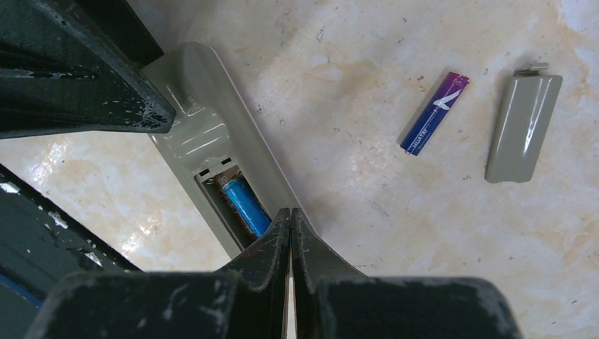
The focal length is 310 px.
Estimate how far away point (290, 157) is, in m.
0.167
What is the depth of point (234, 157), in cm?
14.8
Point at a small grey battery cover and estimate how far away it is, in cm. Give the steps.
Pixel: (531, 93)
Edge pixels: (503, 181), (540, 63)
Size in pixels = sqrt((540 - 503)**2 + (181 - 63)**2) = 124 px
Real size ~ 6.0 cm
Depth = focal length * real size / size in pixels = 310 * 6.0 / 124 = 15.0 cm
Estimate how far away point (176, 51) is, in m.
0.137
